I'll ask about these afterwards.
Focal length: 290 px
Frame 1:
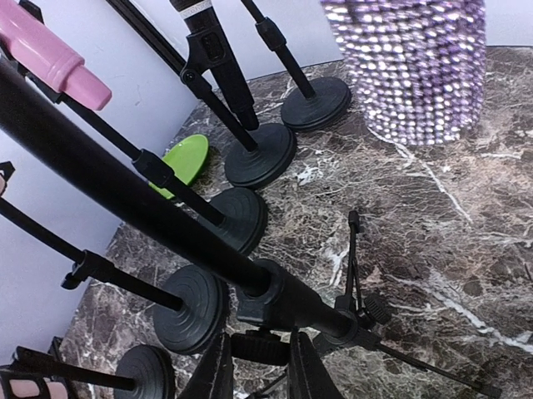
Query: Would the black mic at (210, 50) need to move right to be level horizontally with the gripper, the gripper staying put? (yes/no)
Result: Yes
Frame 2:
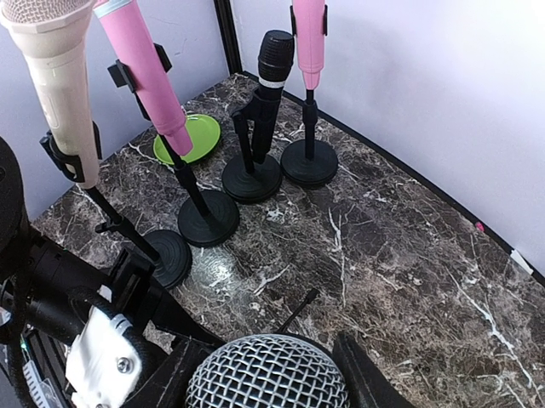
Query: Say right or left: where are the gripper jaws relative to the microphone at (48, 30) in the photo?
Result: Right
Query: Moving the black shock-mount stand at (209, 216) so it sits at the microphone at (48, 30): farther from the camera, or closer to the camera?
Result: Closer
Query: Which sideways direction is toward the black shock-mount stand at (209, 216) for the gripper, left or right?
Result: Left
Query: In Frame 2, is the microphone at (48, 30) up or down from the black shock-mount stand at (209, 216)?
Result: Up
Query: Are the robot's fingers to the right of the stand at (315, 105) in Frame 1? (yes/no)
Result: No
